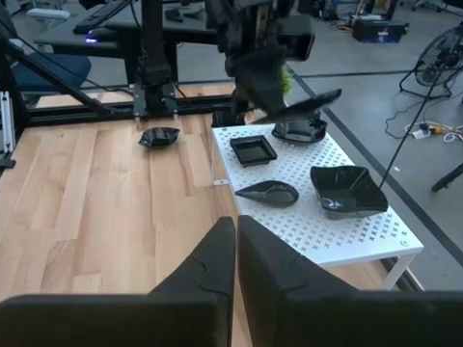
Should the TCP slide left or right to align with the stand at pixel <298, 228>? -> Right.
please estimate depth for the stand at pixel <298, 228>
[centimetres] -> Approx. 41.8 centimeters.
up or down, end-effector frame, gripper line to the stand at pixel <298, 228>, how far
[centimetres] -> Down: 15.9 centimeters.
